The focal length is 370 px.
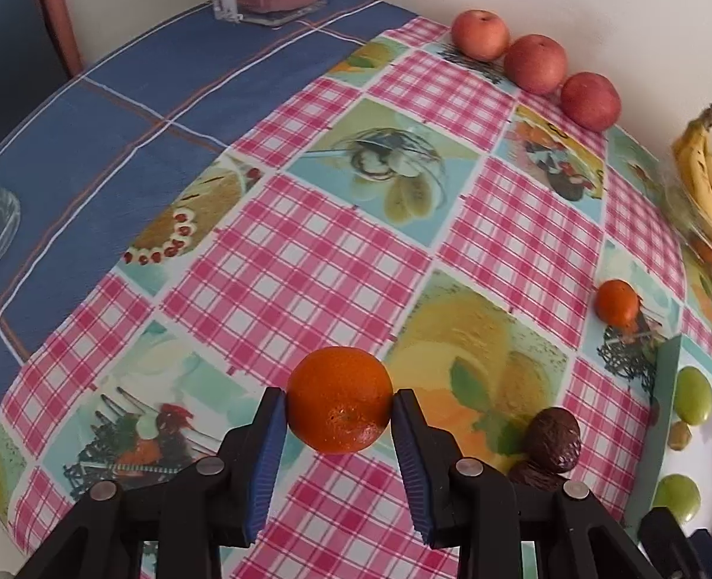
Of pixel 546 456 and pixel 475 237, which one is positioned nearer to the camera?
pixel 546 456

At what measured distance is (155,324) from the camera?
18.9 cm

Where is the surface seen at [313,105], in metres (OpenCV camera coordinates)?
(-0.034, -0.159, 0.284)

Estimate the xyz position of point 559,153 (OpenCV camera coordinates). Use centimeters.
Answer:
(20.1, -13.4, 30.1)

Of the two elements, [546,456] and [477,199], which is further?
[477,199]

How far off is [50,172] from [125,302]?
17.6 cm

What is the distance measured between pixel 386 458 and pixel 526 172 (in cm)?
25.3

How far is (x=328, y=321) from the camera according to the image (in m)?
0.205

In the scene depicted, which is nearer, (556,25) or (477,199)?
(477,199)

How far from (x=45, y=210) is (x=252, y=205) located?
18.3 centimetres

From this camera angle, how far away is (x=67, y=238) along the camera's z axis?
7.97 inches

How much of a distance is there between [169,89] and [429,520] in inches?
14.91

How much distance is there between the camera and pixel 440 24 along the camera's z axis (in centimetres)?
40.6

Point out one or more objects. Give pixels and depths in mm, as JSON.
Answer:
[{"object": "tablecloth", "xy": [304, 251], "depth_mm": 222}]

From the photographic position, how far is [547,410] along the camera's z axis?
17.9 centimetres

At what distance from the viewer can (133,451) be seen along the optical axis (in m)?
0.151

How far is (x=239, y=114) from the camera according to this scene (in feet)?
0.885

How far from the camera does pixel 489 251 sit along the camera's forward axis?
9.55 inches
